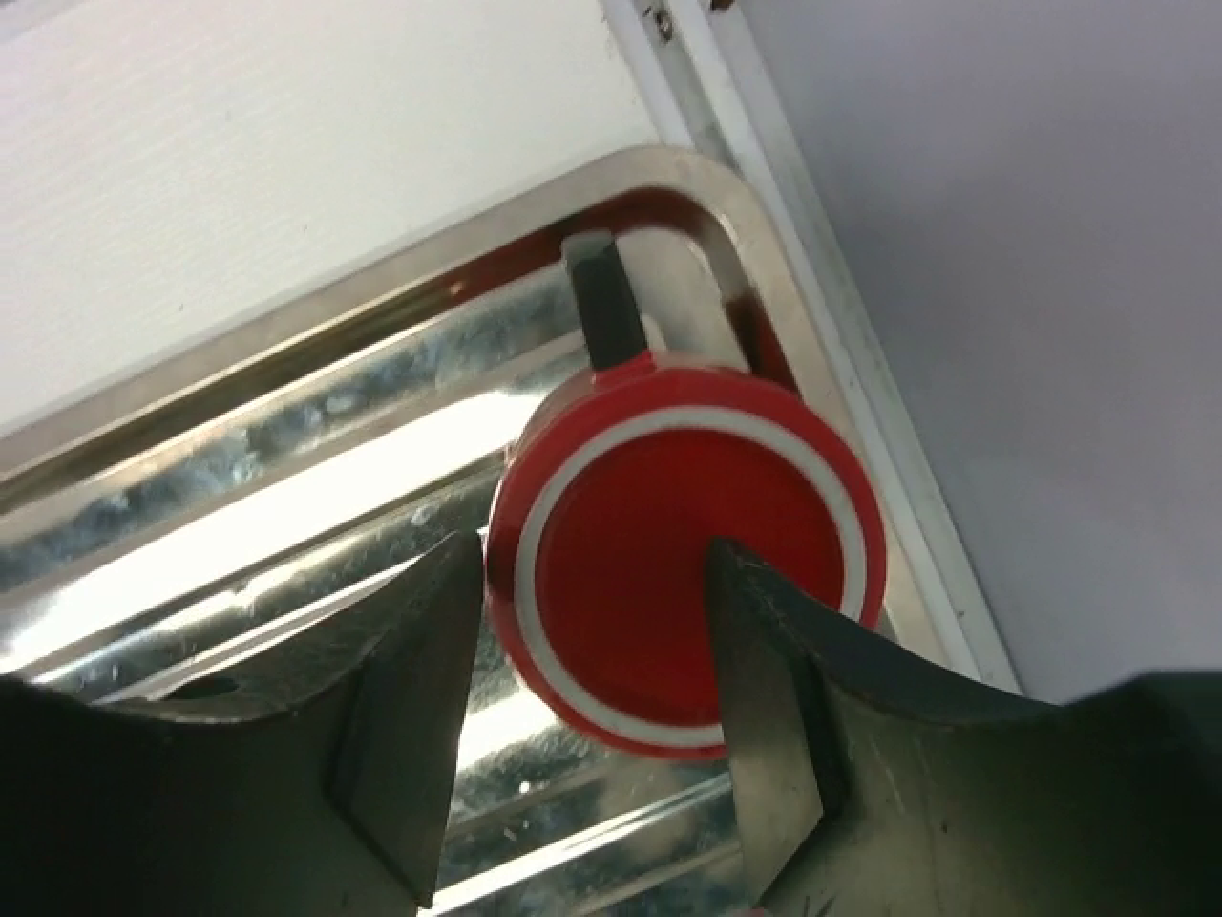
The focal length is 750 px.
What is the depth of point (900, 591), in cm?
23.2
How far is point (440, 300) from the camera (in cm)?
21.8
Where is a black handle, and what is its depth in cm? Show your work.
Position in the image: (613, 329)
Edge pixels: (577, 305), (631, 291)
Size in pixels = sqrt((631 - 577)^2 + (305 - 291)^2) = 56 px
Physical size: about 1.2 cm
Depth = focal length * physical size / size in pixels = 750 * 1.2 / 56 = 16.1 cm
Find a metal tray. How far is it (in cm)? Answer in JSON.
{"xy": [201, 511], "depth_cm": 22.7}
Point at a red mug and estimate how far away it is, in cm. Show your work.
Position in the image: (655, 457)
Edge pixels: (517, 667), (766, 380)
Size in pixels = sqrt((766 - 517)^2 + (667 - 380)^2) = 380 px
Physical size: about 7.5 cm
Depth = focal length * physical size / size in pixels = 750 * 7.5 / 380 = 14.8 cm
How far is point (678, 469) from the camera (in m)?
0.144
